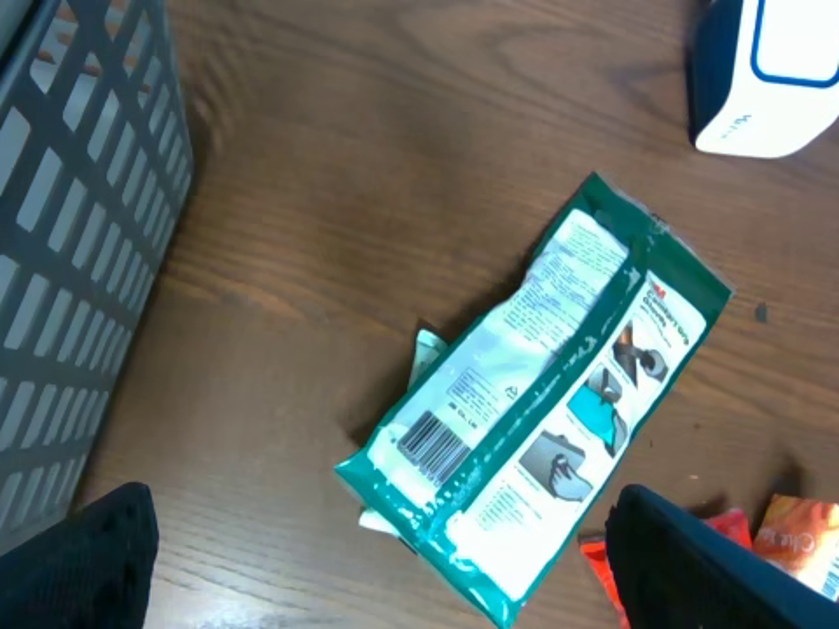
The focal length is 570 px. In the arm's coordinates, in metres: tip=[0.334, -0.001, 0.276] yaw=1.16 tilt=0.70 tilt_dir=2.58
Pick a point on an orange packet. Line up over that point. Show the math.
Orange packet: at (811, 532)
Spot straight below the gripper: (320, 465)
Error right in the image ~ 0.303 m
Error up in the image ~ -0.037 m
Image right, in the arm's axes = (cos(yaw), sin(yaw)) = (cos(1.16), sin(1.16)) = (0.399, 0.917)
Image up, in the arm's axes = (-sin(yaw), cos(yaw)) = (-0.917, 0.399)
Move = error right * image right + error up * image up = 0.303 * (0.399, 0.917) + (-0.037) * (-0.917, 0.399) = (0.155, 0.263) m
New position = tip + move = (0.334, -0.001) + (0.155, 0.263) = (0.489, 0.262) m
Distance to move = sqrt(0.155**2 + 0.263**2) = 0.305 m
Lined up to begin with (within 0.02 m)? 0.305 >= 0.02, so no
